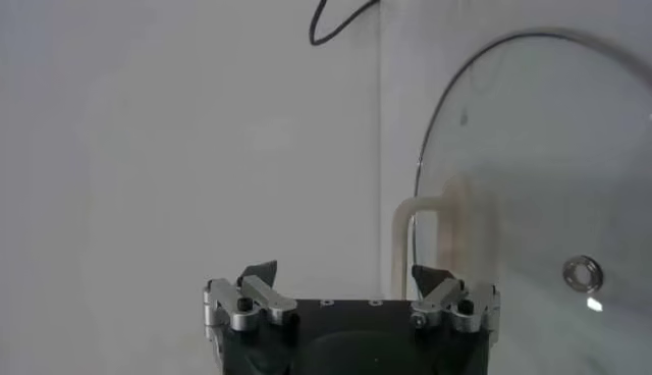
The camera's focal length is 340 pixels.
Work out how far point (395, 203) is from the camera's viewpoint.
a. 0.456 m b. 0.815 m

a. 0.456 m

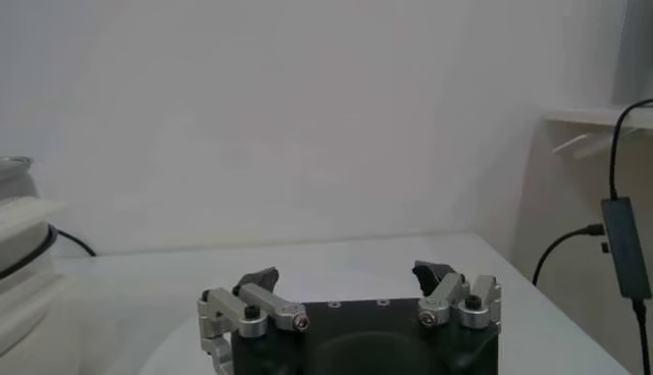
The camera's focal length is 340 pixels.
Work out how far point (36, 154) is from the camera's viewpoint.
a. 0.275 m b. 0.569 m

b. 0.569 m

